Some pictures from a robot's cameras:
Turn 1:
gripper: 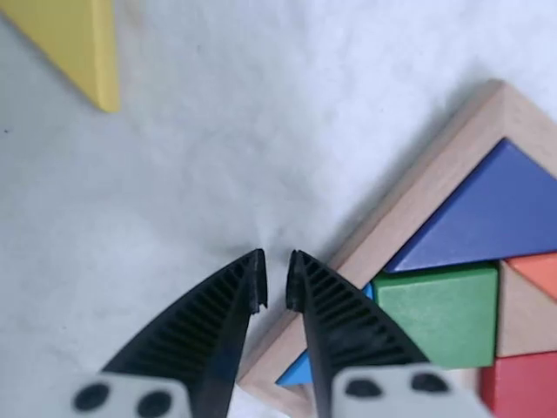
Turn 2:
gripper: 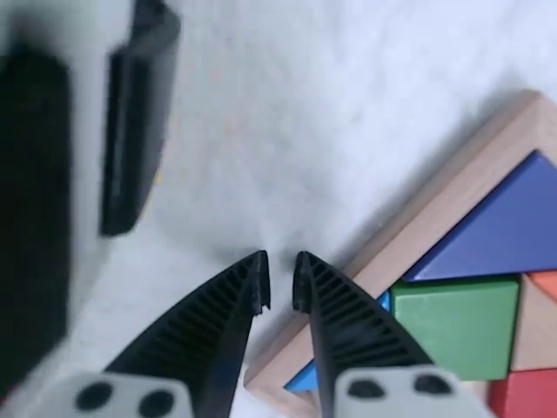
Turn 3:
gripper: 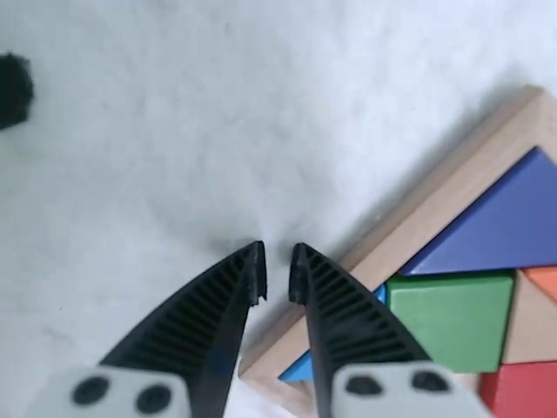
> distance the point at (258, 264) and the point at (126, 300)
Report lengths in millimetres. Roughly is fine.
Best guess: 49 mm.
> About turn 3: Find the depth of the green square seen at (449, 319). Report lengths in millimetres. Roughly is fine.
I'd say 118 mm.
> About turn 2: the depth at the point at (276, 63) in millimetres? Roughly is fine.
103 mm or so.
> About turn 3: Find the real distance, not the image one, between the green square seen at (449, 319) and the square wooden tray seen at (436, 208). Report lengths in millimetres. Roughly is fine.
~36 mm
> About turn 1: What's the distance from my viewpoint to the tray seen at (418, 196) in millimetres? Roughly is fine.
The tray seen at (418, 196) sits about 107 mm away.
